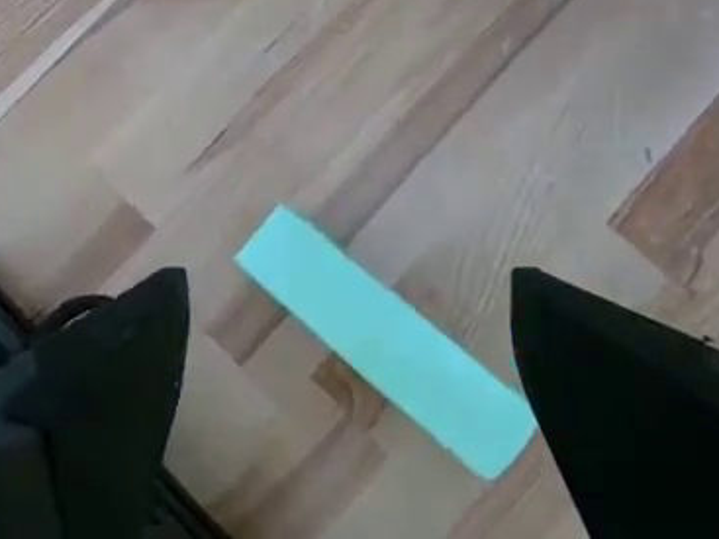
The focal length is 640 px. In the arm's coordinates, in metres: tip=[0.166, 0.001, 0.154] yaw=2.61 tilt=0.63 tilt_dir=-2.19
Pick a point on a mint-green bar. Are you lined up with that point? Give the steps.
Mint-green bar: pixel (386, 342)
Spot straight below the gripper: (297, 343)
Gap right in the picture ≈ 0.026 m
Gap up in the picture ≈ -0.002 m
Picture right, in the arm's axes = (cos(yaw), sin(yaw)) = (cos(2.61), sin(2.61)) = (-0.862, 0.507)
Picture up, in the arm's axes = (-sin(yaw), cos(yaw)) = (-0.507, -0.862)
Move = gap right * picture right + gap up * picture up = 0.026 * (-0.862, 0.507) + (-0.002) * (-0.507, -0.862) = (-0.021, 0.015) m
Target = tip + move = (0.166, 0.001) + (-0.021, 0.015) = (0.145, 0.016) m
Distance to move = sqrt((-0.021)^2 + 0.015^2) = 0.026 m
Lined up (within 0.02 m)? 0.026 >= 0.02, so no
